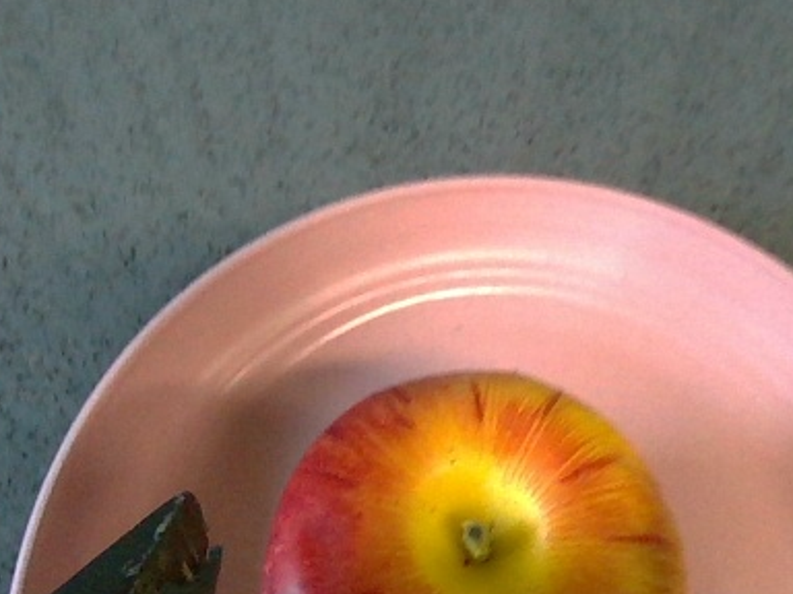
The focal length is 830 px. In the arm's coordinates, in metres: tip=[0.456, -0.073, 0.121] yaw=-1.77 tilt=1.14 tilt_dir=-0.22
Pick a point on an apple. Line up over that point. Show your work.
Apple: at (476, 584)
Going straight down, the gripper lands at: (512, 568)
Error right in the picture ≈ -0.006 m
Error up in the picture ≈ -0.002 m
Picture right, in the arm's axes = (cos(yaw), sin(yaw)) = (cos(-1.77), sin(-1.77)) = (-0.198, -0.980)
Picture up, in the arm's axes = (-sin(yaw), cos(yaw)) = (0.980, -0.198)
Move = error right × picture right + error up × picture up = -0.006 × (-0.198, -0.980) + (-0.002) × (0.980, -0.198) = (-0.001, 0.006) m
New position = tip + move = (0.456, -0.073) + (-0.001, 0.006) = (0.455, -0.067) m
Length of the move = √((-0.001)² + 0.006²) = 0.006 m
Lined up to begin with (within 0.02 m)? 0.006 < 0.02, so yes
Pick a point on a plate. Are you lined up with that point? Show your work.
Plate: at (734, 446)
Going straight down, the gripper lands at: (512, 568)
Error right in the picture ≈ 0.062 m
Error up in the picture ≈ 0.052 m
Picture right, in the arm's axes = (cos(yaw), sin(yaw)) = (cos(-1.77), sin(-1.77)) = (-0.198, -0.980)
Picture up, in the arm's axes = (-sin(yaw), cos(yaw)) = (0.980, -0.198)
Move = error right × picture right + error up × picture up = 0.062 × (-0.198, -0.980) + 0.052 × (0.980, -0.198) = (0.039, -0.071) m
New position = tip + move = (0.456, -0.073) + (0.039, -0.071) = (0.495, -0.144) m
Length of the move = √(0.039² + (-0.071)²) = 0.081 m
Lined up (within 0.02 m)? 0.081 ≥ 0.02, so no
